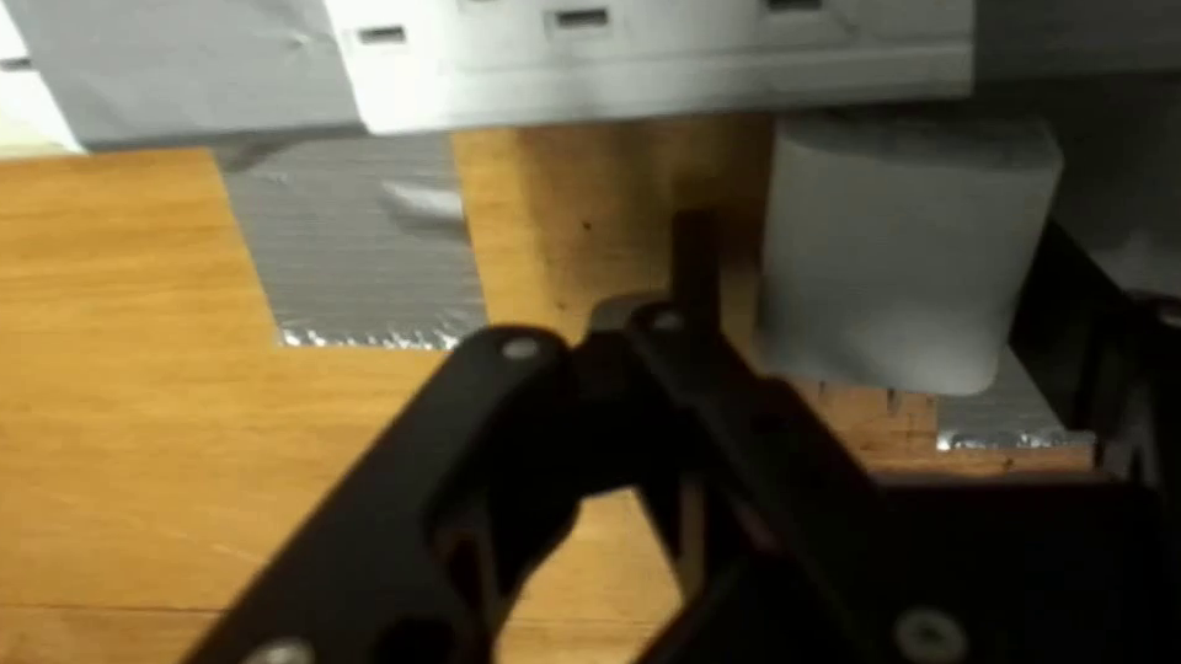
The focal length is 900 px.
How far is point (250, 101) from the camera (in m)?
0.131
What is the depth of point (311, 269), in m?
0.183
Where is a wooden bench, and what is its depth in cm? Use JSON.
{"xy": [106, 472], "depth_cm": 22.5}
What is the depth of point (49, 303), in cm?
19.6
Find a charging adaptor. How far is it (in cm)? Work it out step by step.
Location: (914, 263)
Endpoints: (765, 234), (1031, 263)
Size in pixels = √((1031 - 765)² + (263 - 234)²) = 268 px
Actual size ≈ 4.0 cm
Distance from the camera = focal length · actual size / size in pixels = 900 · 4.0 / 268 = 13.4 cm
